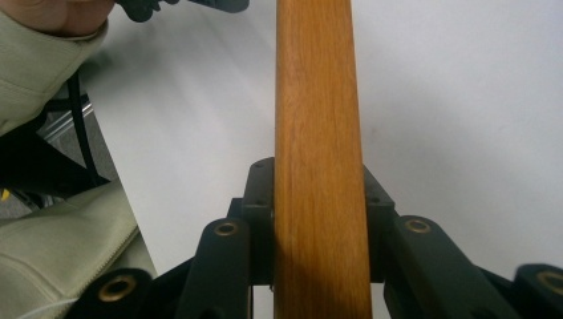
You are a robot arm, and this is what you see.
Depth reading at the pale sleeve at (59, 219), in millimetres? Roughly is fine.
309 millimetres

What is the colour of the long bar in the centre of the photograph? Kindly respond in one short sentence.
The bar is a warm orange-brown.

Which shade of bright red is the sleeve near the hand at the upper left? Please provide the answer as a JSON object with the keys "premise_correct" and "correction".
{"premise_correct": false, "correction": "The sleeve is not bright red; it is a pale beige."}

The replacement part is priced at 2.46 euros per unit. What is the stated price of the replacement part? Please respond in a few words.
2.46 euros per unit.

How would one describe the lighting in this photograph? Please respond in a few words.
Rather dim, with soft shadows.

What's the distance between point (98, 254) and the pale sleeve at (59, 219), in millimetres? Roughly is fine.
86 millimetres

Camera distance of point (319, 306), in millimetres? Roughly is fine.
70 millimetres

